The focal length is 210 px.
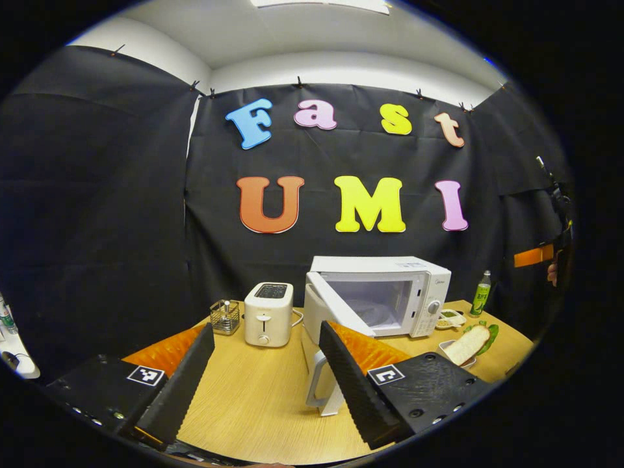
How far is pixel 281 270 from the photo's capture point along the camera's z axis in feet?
2.88

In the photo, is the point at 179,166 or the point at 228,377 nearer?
the point at 228,377

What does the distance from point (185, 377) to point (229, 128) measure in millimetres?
1124

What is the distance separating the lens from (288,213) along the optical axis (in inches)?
35.17

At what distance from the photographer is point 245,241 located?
0.87m

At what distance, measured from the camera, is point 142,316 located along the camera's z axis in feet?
1.82

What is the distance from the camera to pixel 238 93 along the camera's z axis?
86.5cm

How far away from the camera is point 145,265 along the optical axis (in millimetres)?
596

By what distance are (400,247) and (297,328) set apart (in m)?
0.60

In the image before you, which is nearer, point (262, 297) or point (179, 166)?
point (262, 297)

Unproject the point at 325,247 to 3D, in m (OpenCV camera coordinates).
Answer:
(0.059, 0.068, 0.899)

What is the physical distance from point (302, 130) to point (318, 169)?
9.53 inches

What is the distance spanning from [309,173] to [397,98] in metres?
0.81

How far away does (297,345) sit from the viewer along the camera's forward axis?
48.9 cm

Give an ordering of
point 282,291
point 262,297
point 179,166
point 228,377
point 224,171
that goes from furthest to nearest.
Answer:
point 224,171
point 179,166
point 282,291
point 262,297
point 228,377

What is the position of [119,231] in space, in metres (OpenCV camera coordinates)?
(-0.668, -0.013, 0.497)

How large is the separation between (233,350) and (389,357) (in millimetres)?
481

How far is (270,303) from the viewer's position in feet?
1.51

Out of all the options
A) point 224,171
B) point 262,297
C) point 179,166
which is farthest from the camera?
point 224,171

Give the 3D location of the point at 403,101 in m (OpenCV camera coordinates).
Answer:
(0.591, -0.866, 0.904)

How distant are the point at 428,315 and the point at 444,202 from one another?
667 millimetres

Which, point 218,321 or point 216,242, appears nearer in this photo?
point 218,321

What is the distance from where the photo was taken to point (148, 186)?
604mm
